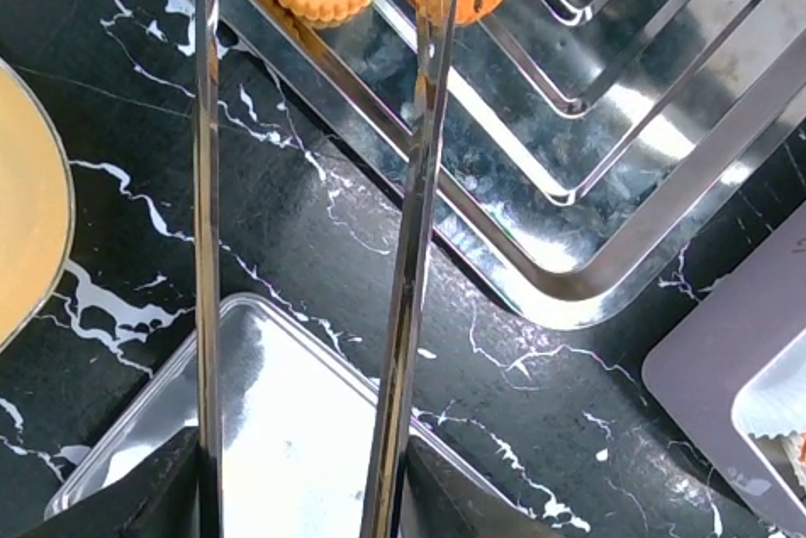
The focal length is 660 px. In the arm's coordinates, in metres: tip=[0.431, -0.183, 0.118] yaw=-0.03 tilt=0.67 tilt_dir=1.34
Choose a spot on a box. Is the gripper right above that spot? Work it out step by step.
Box: at (722, 350)
Spot straight below the gripper: (267, 359)
Error right in the image ~ 0.167 m
Error up in the image ~ 0.006 m
Image right, in the arm's axes = (cos(yaw), sin(yaw)) = (cos(-0.03), sin(-0.03)) = (1.000, -0.030)
Image up, in the arm's axes = (-sin(yaw), cos(yaw)) = (0.030, 1.000)
Move = error right * image right + error up * image up = 0.167 * (1.000, -0.030) + 0.006 * (0.030, 1.000) = (0.167, 0.001) m
Target = tip + move = (0.431, -0.183) + (0.167, 0.001) = (0.598, -0.182) m
Length of the move = sqrt(0.167**2 + 0.001**2) = 0.167 m
Lined up (within 0.02 m)? 0.167 >= 0.02, so no
